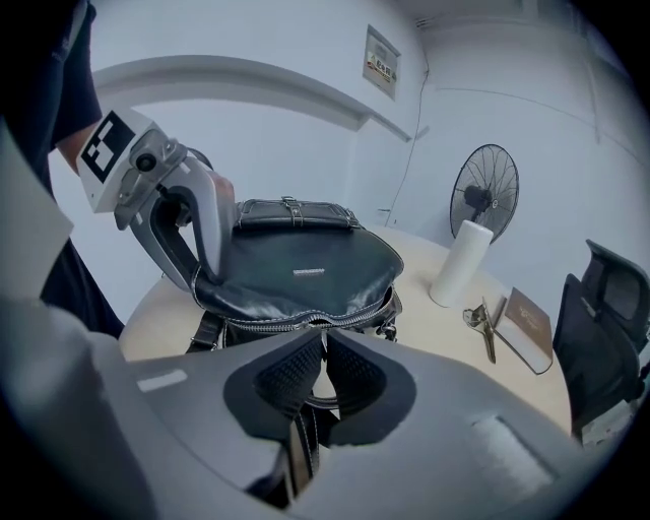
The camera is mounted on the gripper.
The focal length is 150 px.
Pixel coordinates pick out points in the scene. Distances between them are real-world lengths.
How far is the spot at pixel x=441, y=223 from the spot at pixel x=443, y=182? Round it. Around 38 centimeters, point to point.
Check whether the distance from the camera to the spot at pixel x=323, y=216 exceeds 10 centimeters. yep
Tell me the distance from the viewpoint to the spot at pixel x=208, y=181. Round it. I'd estimate 10 centimeters.
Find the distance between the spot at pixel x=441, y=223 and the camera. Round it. About 119 centimeters from the camera.
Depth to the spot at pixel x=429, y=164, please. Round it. I'd say 114 centimeters.
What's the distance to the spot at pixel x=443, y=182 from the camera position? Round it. 109 centimeters from the camera.
